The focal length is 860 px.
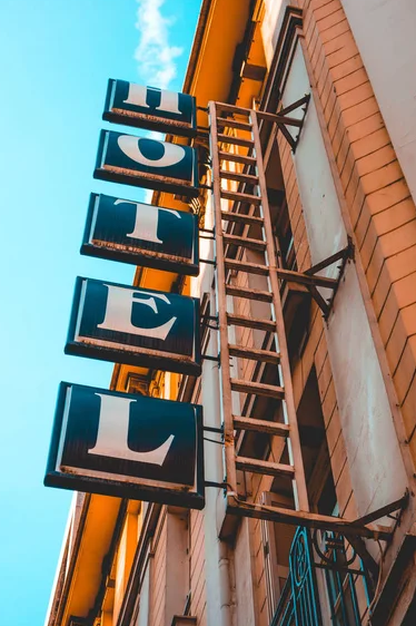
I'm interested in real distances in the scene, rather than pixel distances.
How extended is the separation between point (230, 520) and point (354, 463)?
12.3 feet

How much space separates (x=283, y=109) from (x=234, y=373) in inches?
142

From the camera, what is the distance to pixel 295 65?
11.8m

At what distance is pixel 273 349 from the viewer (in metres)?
9.83

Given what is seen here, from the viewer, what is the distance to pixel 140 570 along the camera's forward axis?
16.5 metres

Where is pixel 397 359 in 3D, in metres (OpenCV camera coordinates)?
(1.47, 0.36, 6.61)

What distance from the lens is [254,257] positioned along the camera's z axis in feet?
43.1

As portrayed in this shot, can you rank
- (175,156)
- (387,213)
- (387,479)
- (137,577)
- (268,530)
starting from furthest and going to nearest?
(137,577), (175,156), (268,530), (387,213), (387,479)

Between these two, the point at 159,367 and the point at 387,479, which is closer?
the point at 387,479

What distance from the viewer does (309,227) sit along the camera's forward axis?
9636 mm

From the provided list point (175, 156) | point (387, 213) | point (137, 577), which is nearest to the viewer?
point (387, 213)

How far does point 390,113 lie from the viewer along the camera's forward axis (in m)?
8.43

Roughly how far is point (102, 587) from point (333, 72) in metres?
18.2

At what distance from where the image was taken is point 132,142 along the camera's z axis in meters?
11.7

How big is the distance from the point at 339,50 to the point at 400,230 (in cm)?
368

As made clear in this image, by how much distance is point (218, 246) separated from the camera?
904cm

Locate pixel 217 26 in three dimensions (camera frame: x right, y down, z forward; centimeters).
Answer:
(18, -538, 1607)

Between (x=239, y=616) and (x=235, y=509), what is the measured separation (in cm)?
395

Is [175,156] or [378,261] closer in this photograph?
[378,261]

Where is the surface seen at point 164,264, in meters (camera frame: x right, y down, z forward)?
(-0.50, -0.55, 9.74)

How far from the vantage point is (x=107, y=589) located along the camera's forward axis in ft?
76.2

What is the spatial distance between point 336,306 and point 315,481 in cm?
195

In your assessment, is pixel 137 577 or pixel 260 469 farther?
pixel 137 577
